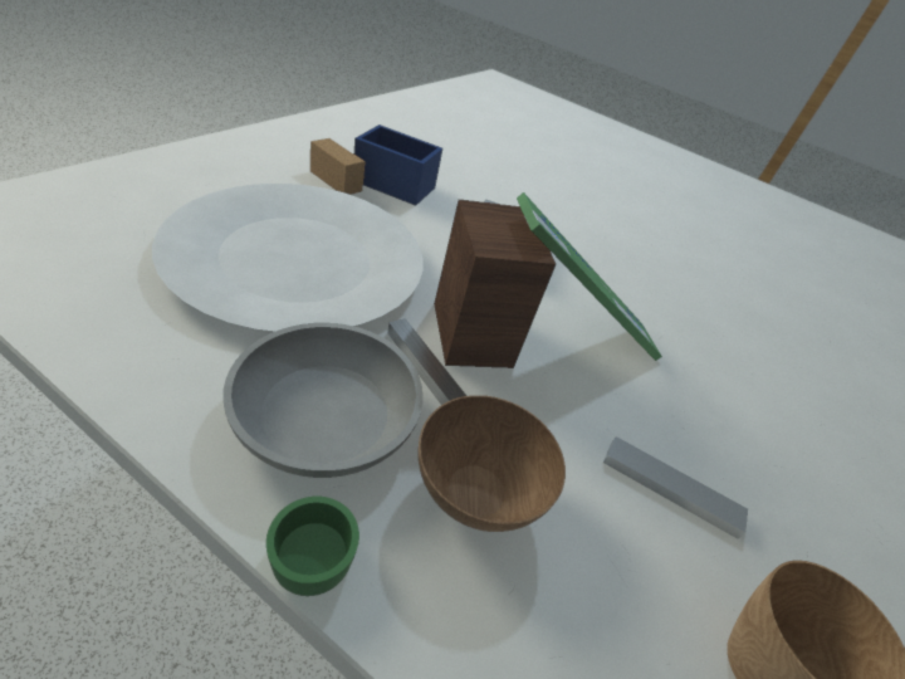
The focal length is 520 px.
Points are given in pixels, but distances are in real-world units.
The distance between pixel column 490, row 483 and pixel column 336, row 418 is 0.116m.
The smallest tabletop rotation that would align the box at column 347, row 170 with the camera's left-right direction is 44 deg.
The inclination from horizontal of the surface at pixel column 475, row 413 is 70 deg.
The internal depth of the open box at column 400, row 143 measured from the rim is 0.048m.
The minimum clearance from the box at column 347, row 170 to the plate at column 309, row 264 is 0.019m.
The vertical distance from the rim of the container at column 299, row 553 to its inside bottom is 0.021m.
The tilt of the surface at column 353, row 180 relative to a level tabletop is 90 deg.
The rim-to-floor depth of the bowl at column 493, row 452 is 0.043m.
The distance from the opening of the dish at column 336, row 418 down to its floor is 0.025m.
